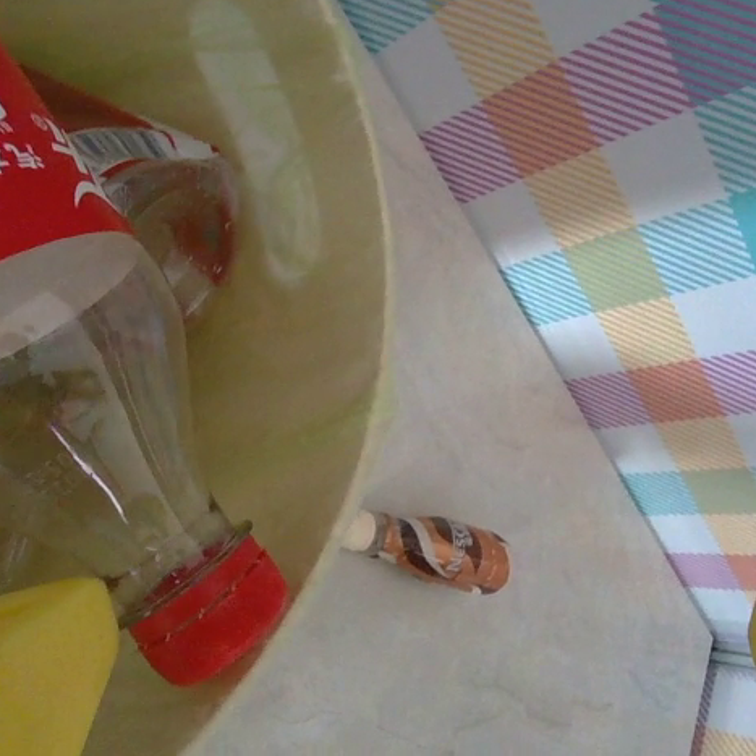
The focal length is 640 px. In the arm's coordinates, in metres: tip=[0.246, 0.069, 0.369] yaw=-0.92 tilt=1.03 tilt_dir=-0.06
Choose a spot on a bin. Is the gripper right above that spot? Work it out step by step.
Bin: at (238, 63)
Spot straight below the gripper: (231, 589)
Gap right in the image ≈ 0.007 m
Gap up in the image ≈ 0.147 m
Image right, in the arm's axes = (cos(yaw), sin(yaw)) = (cos(-0.92), sin(-0.92)) = (0.606, -0.796)
Image up, in the arm's axes = (-sin(yaw), cos(yaw)) = (0.796, 0.606)
Move = gap right × image right + gap up × image up = 0.007 × (0.606, -0.796) + 0.147 × (0.796, 0.606) = (0.121, 0.084) m
New position = tip + move = (0.246, 0.069) + (0.121, 0.084) = (0.367, 0.153) m
Length of the move = √(0.121² + 0.084²) = 0.147 m
Lined up (within 0.02 m)? 0.147 ≥ 0.02, so no
